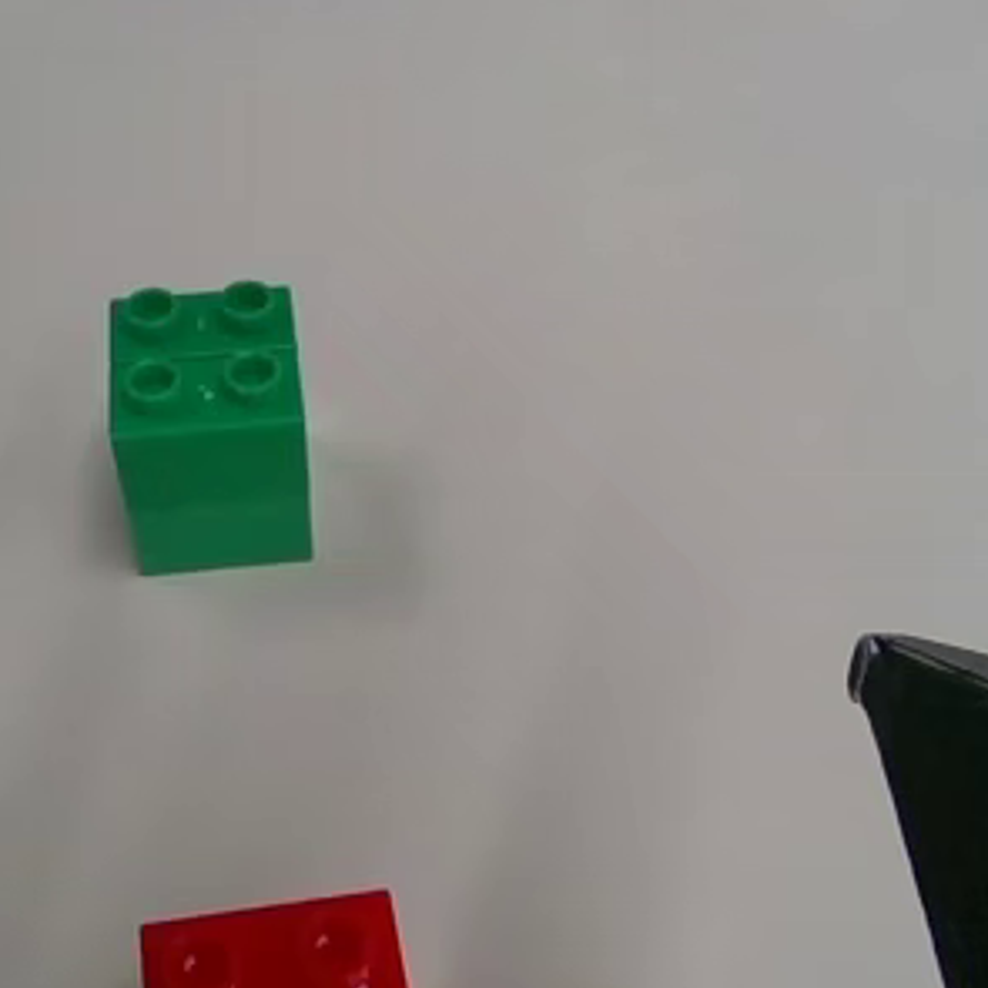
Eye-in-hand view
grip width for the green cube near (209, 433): 2.8 centimeters
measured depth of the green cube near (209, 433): 19.7 centimeters
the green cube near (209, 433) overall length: 4.5 centimeters
